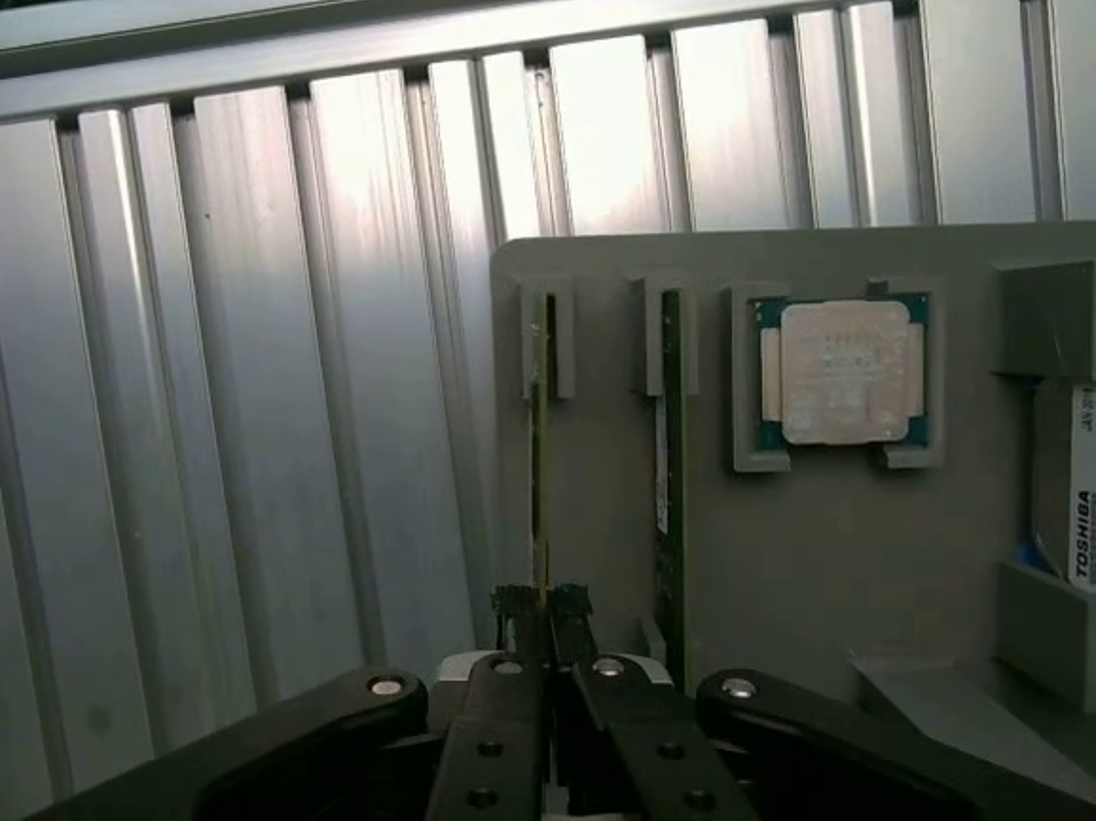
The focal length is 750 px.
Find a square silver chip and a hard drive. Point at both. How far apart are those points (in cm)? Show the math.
Square silver chip: pixel (839, 374), depth ≈ 22.3 cm
Hard drive: pixel (1074, 501), depth ≈ 21.3 cm
Offset in the image plane ≈ 7.3 cm
Depth offset = 22.3 - 21.3 = 1.0 cm
Straight-line distance = sqrt(offset in the image plane^2 + depth offset^2) = sqrt(7.3^2 + 1.0^2) = 7.4 cm
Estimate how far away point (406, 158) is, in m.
0.249
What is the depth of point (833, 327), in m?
0.222
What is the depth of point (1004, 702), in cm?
24.2
